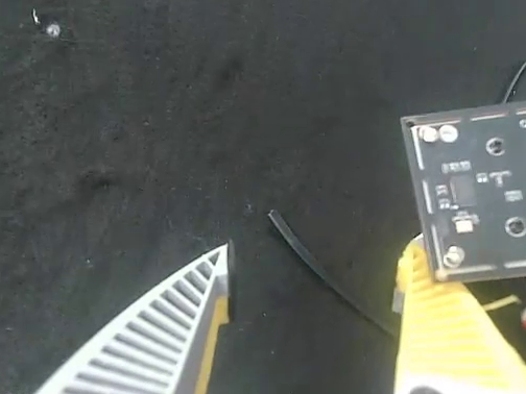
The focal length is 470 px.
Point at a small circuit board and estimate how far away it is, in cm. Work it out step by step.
Position in the image: (509, 197)
Endpoints: (498, 105), (522, 276)
Size in the image = sqrt((522 - 498)^2 + (276 - 105)^2) = 173 px
Real size: about 3.9 cm
Distance = focal length * real size / size in the image = 470 * 3.9 / 173 = 10.6 cm
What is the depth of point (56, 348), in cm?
17.3
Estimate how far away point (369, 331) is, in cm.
20.5
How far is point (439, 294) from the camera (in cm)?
10.0
